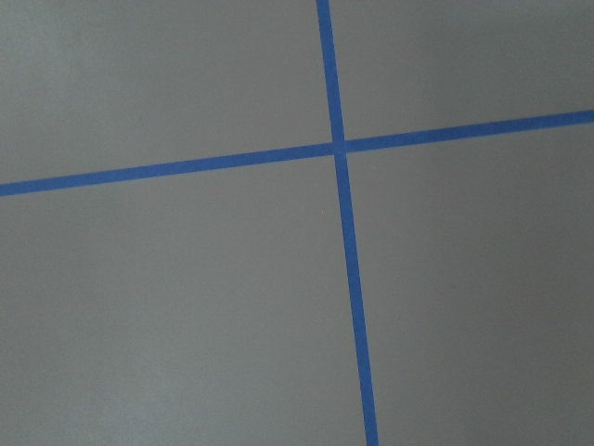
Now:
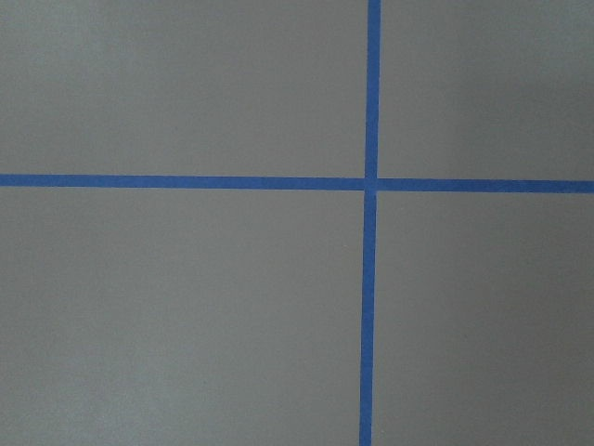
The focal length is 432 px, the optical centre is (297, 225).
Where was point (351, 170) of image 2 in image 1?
[318, 136]
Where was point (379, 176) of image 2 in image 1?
[346, 138]
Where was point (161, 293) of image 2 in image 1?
[147, 283]
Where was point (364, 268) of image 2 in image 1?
[344, 231]
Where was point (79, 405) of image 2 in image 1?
[81, 406]
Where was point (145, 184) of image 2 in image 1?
[117, 178]
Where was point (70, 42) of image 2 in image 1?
[27, 49]
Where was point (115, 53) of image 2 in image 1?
[72, 53]
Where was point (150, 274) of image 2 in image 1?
[134, 266]
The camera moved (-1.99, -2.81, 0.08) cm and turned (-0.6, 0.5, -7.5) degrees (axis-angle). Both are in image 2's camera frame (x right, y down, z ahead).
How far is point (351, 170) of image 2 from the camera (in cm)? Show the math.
In image 1: (318, 136)
Lens distortion: small
With the camera's turn undone = (318, 136) rotated by (0.6, -0.5, 7.5) degrees = (326, 135)
Disparity in y = 135 - 170 = -35 px
Pixels from centre = 135 - 225 = -90 px
Depth = (focal length · move down - pixels from centre · move ahead) / disparity = (432 · (-2.81) - (-90) · 0.08) / (-35) = (-1213.92 - (-7.2)) / (-35) = -1206.72 / (-35) = 34.5 cm
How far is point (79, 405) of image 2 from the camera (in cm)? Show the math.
In image 1: (81, 406)
Lens distortion: small
With the camera's turn undone = (81, 406) rotated by (0.6, -0.5, 7.5) degrees = (56, 372)
Disparity in y = 372 - 405 = -33 px
Pixels from centre = 372 - 225 = 147 px
Depth = (focal length · move down - pixels from centre · move ahead) / disparity = (432 · (-2.81) - 147 · 0.08) / (-33) = (-1213.92 - 11.76) / (-33) = -1225.68 / (-33) = 37.1 cm
